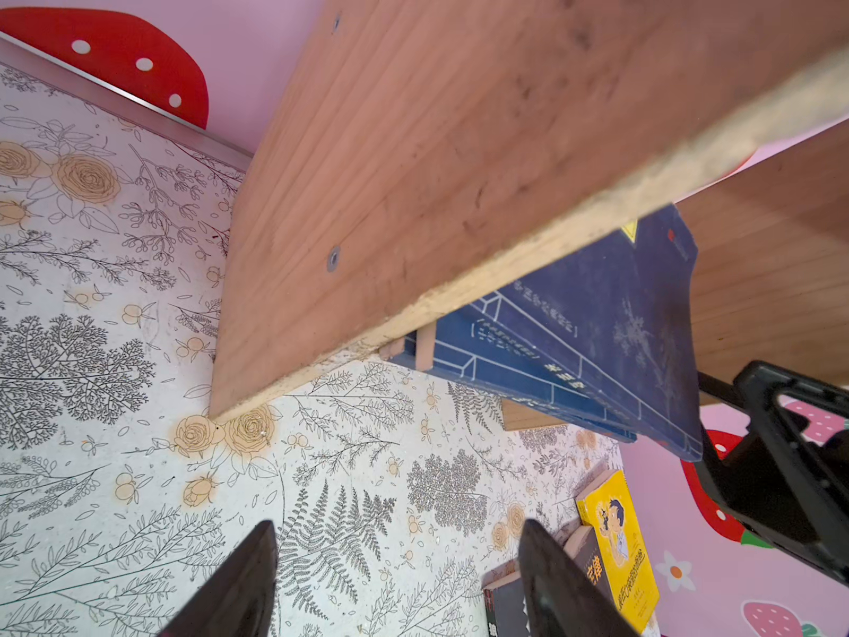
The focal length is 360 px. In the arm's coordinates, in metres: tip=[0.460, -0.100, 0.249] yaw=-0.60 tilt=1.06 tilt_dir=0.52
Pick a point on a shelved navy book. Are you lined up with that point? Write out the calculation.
Shelved navy book: at (576, 341)
Going straight down, the gripper lands at: (211, 517)
Offset right in the image ≈ 0.056 m
Offset up in the image ≈ 0.055 m
Image right, in the arm's axes = (cos(yaw), sin(yaw)) = (cos(-0.60), sin(-0.60)) = (0.825, -0.565)
Image up, in the arm's axes = (-sin(yaw), cos(yaw)) = (0.565, 0.825)
Move = offset right × image right + offset up × image up = 0.056 × (0.825, -0.565) + 0.055 × (0.565, 0.825) = (0.077, 0.014) m
Target = tip + move = (0.460, -0.100) + (0.077, 0.014) = (0.537, -0.086) m
Distance to move = √(0.077² + 0.014²) = 0.078 m
Lined up (within 0.02 m)? 0.078 ≥ 0.02, so no
